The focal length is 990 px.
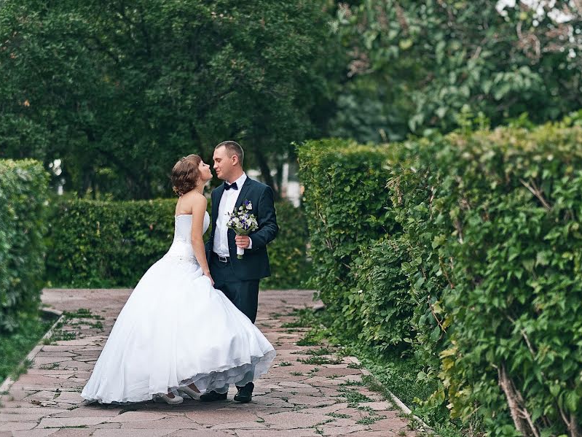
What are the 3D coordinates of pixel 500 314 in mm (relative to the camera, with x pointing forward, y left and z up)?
(5691, -1210, -555)

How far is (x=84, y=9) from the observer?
1841 cm

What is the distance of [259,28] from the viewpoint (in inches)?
734

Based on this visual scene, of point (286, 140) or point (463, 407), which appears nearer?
point (463, 407)

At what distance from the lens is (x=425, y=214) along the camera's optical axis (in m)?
7.26

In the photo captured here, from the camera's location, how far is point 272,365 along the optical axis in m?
9.78

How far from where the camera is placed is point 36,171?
1216 centimetres

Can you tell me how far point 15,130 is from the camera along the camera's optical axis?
714 inches

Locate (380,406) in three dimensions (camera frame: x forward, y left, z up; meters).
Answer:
(7.69, -0.70, -1.46)

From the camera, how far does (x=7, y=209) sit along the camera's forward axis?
10.5m

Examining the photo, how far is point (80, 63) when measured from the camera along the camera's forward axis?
59.9 ft

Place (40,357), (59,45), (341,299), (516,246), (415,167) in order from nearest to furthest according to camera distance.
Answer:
(516,246) → (415,167) → (40,357) → (341,299) → (59,45)

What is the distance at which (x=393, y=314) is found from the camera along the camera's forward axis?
31.7 feet

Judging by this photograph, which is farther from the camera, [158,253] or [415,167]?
[158,253]

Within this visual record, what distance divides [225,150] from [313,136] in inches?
589

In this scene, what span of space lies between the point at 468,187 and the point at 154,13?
13382mm

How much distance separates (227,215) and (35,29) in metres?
10.6

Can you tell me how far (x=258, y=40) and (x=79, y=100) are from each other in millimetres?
3575

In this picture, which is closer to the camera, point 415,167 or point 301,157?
point 415,167

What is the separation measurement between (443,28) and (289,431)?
17.5 metres

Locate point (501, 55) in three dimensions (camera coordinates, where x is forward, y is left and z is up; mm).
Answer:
(22843, -4873, 3777)

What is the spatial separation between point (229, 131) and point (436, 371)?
13.3 m

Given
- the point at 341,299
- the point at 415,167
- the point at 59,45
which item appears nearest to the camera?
the point at 415,167
